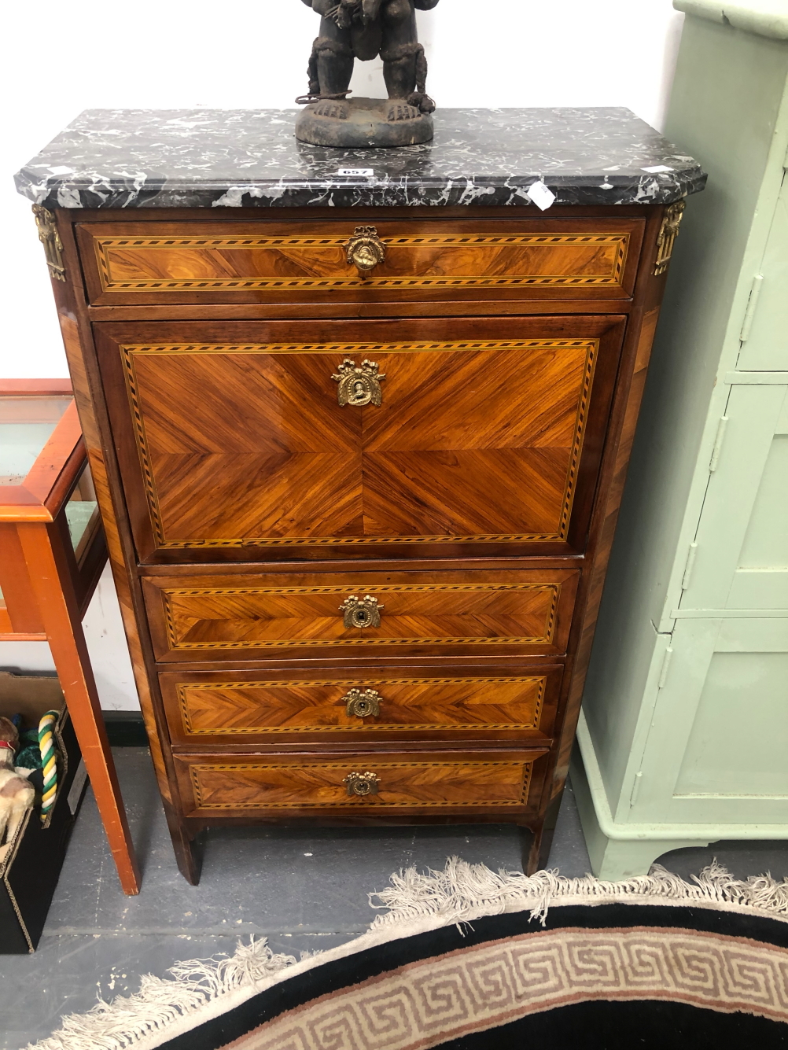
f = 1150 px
Can you estimate how long the marble veined slab is?
0.83 m
Can you estimate how long the top drawer at <338, 276> is?
0.67 m
